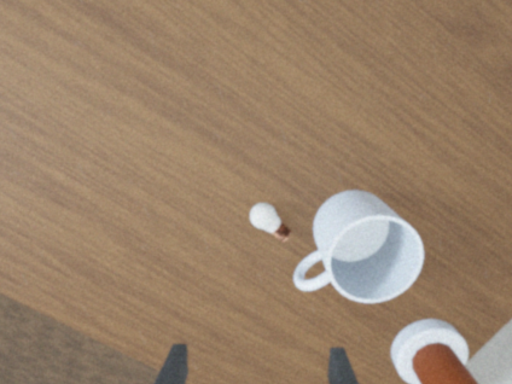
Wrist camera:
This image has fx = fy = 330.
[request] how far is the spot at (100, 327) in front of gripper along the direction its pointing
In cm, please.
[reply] About 22.6 centimetres, forward only.
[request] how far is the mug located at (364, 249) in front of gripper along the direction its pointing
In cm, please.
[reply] About 22.4 centimetres, forward only.
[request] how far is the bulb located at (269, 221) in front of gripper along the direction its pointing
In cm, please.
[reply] About 19.9 centimetres, forward only.
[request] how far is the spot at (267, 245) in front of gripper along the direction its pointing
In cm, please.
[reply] About 22.6 centimetres, forward only.
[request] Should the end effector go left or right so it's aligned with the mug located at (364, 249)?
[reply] Confirmed: right.
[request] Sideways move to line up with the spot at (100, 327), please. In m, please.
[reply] Should be 0.200 metres left.
